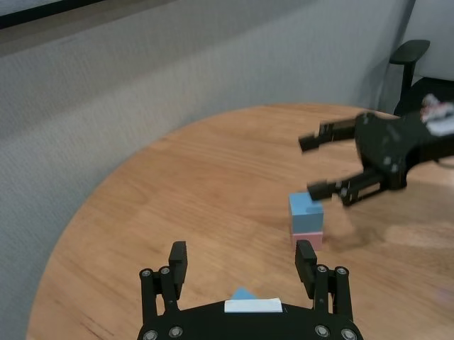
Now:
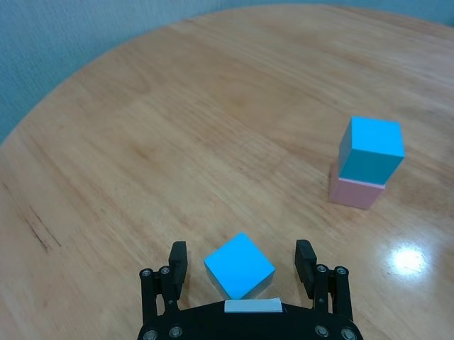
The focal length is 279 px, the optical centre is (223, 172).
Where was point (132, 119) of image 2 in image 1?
[141, 225]
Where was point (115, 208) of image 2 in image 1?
hidden
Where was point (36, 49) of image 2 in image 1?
[54, 188]
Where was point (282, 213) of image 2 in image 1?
[265, 268]
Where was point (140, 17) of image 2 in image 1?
[128, 146]
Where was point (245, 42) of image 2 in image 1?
[209, 146]
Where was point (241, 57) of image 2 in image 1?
[209, 159]
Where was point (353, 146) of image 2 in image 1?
[293, 214]
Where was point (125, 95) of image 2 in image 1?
[131, 208]
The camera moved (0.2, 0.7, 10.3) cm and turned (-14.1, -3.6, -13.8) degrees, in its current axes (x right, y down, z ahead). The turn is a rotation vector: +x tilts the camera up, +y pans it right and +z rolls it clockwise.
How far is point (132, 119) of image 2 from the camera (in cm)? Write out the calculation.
Same point in image 1: (141, 225)
Lens distortion: small
With the camera's turn undone = (141, 225) rotated by (14.1, 3.6, 13.8) degrees = (158, 138)
Shift in x = 158 - 132 = 26 px
Pixels from centre = 158 - 223 = -65 px
Depth = (focal length * move right - pixels from centre * move ahead) / shift = (279 * 0.2 - (-65) * 10.3) / 26 = (55.8 - (-669.5)) / 26 = 725.3 / 26 = 27.9 cm
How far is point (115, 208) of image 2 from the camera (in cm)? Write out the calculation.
Same point in image 1: hidden, so can't triangulate
Depth by eye: about 21.9 cm
